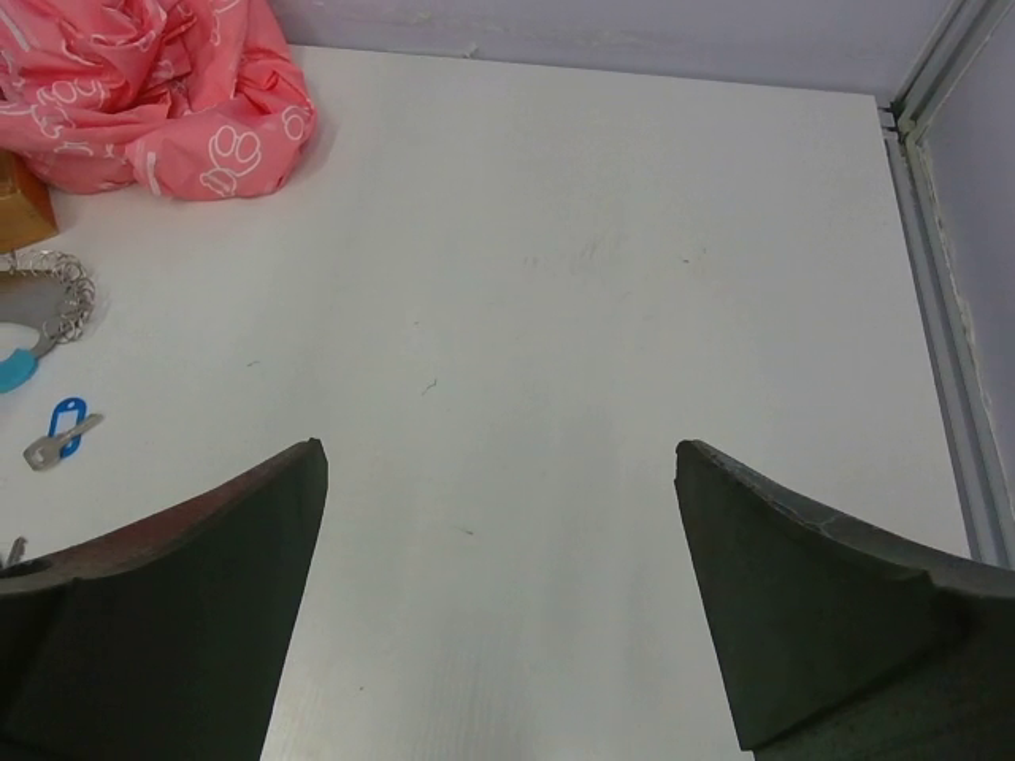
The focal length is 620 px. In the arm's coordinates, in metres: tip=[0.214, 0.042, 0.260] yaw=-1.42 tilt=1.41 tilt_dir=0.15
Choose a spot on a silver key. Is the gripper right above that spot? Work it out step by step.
Silver key: at (43, 451)
Spot straight below the gripper: (512, 622)
Error right in the image ≈ -0.326 m
Error up in the image ≈ 0.113 m
Image right, in the arm's axes = (cos(yaw), sin(yaw)) = (cos(-1.42), sin(-1.42)) = (0.150, -0.989)
Image up, in the arm's axes = (-sin(yaw), cos(yaw)) = (0.989, 0.150)
Move = error right × image right + error up × image up = -0.326 × (0.150, -0.989) + 0.113 × (0.989, 0.150) = (0.063, 0.339) m
Target = tip + move = (0.214, 0.042) + (0.063, 0.339) = (0.277, 0.381) m
Distance to move = √(0.063² + 0.339²) = 0.345 m
Lined up (within 0.02 m)? 0.345 ≥ 0.02, so no
